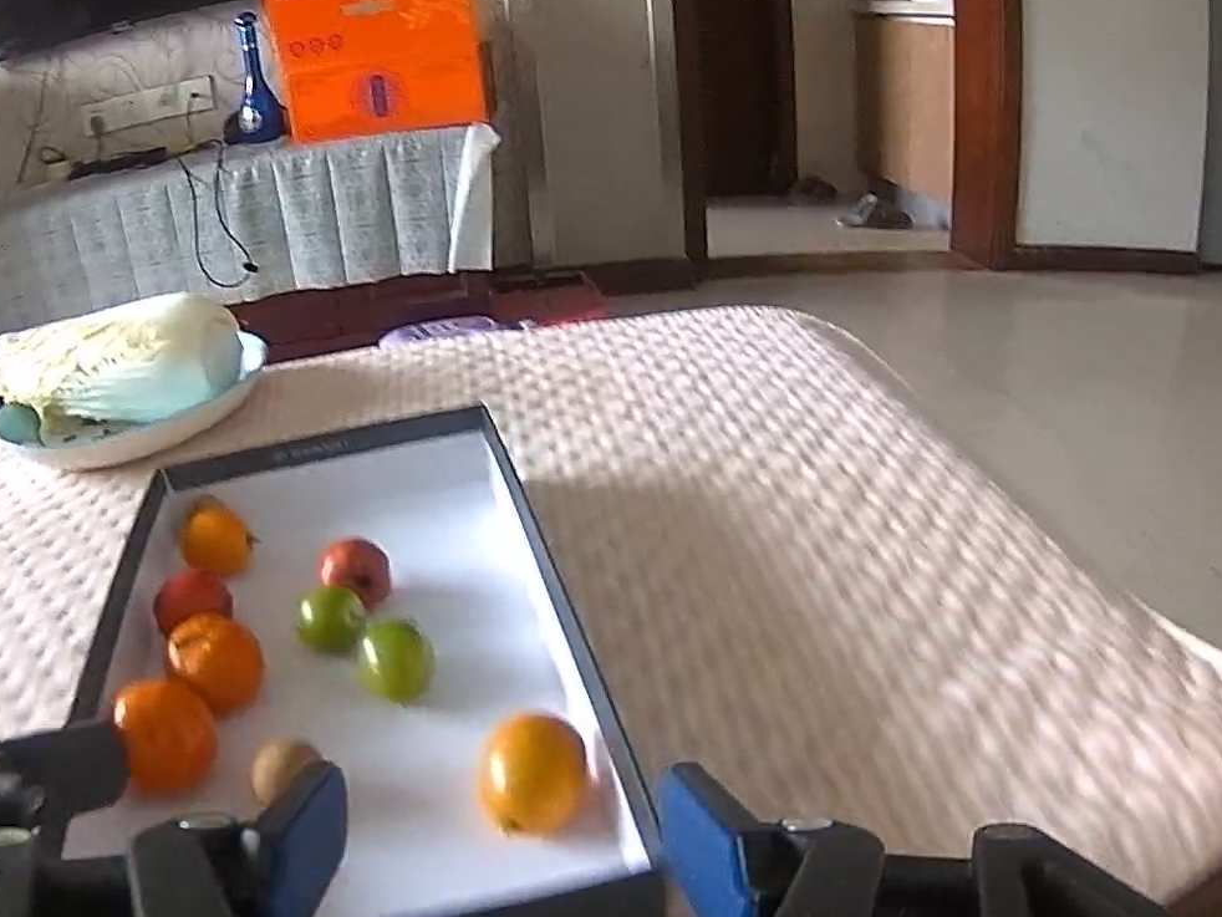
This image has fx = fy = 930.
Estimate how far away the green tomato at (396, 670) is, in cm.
32.9
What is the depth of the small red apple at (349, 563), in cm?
39.0
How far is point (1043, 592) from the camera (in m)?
0.35
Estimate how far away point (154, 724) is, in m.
0.29
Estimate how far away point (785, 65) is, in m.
3.06
